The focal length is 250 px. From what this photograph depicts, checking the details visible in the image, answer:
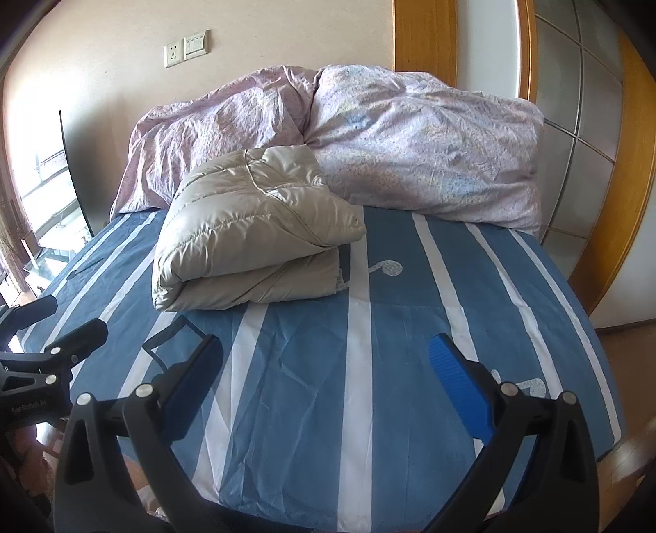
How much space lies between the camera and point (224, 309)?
308 millimetres

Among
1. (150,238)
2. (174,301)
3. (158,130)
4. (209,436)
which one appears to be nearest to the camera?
(209,436)

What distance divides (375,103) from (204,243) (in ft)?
1.376

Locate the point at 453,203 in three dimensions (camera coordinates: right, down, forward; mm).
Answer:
(261, -132, 464)

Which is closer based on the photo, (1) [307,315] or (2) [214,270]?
(2) [214,270]

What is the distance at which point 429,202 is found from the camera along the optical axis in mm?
472

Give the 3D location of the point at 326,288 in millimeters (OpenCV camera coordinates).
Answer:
(0, 27, 322)

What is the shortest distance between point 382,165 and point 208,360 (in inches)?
18.53

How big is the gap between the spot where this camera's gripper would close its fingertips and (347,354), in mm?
146

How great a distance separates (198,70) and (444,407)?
91.8 cm

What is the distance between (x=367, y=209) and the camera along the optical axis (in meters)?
0.513

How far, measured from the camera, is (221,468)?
0.158 metres

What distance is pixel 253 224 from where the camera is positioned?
26.3cm

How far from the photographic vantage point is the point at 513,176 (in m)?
0.426

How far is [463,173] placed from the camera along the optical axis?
42.6 cm

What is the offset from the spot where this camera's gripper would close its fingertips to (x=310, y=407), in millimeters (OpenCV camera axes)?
(-17, 98, 85)

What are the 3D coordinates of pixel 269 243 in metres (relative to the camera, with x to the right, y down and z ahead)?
(-0.064, -0.026, 0.271)

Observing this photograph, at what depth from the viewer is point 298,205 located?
0.297 meters

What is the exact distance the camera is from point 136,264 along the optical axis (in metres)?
0.384

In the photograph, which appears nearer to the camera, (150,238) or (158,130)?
(150,238)

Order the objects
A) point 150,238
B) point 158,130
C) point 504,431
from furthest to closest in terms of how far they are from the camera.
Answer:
point 158,130 > point 150,238 > point 504,431

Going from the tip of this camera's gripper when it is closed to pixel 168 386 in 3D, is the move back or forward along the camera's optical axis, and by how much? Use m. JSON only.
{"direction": "back", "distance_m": 0.062}

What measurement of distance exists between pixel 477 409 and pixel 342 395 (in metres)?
0.183

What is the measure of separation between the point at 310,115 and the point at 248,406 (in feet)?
1.851

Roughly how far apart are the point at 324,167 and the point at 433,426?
49.1 centimetres

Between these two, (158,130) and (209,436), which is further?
(158,130)

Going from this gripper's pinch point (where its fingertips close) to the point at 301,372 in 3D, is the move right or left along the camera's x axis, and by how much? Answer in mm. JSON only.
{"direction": "left", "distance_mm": 28}
